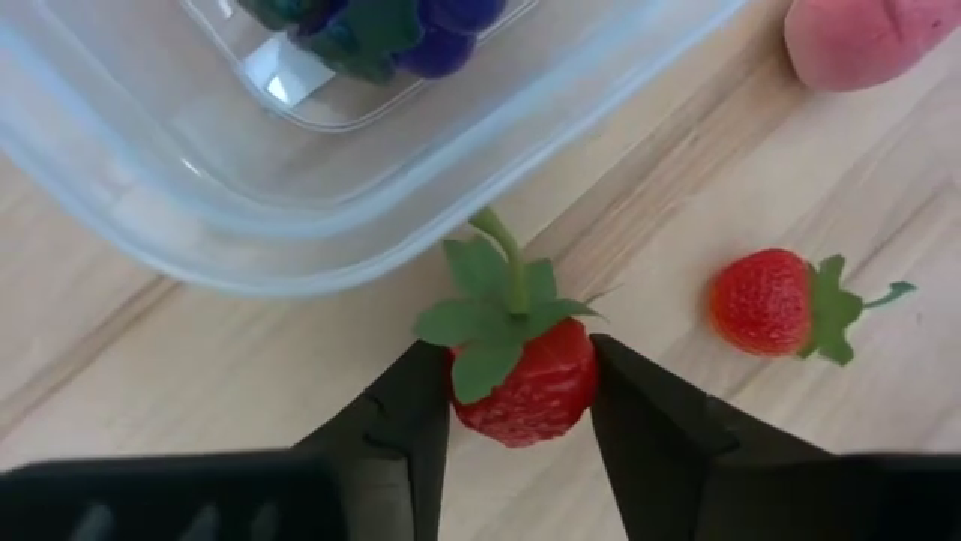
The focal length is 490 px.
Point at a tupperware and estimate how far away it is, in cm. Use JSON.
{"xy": [268, 173], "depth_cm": 9.6}
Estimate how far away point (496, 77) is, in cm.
10.5
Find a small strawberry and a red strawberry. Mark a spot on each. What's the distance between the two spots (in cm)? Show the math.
Small strawberry: at (783, 310), depth: about 11.2 cm
Red strawberry: at (532, 408), depth: about 9.1 cm
Gap in the image plane: about 6.3 cm
Depth gap = 11.2 - 9.1 = 2.1 cm
Total distance = sqrt(gap in the image plane^2 + depth gap^2) = sqrt(6.3^2 + 2.1^2) = 6.6 cm
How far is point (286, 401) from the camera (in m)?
0.103
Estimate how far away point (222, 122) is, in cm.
9.3
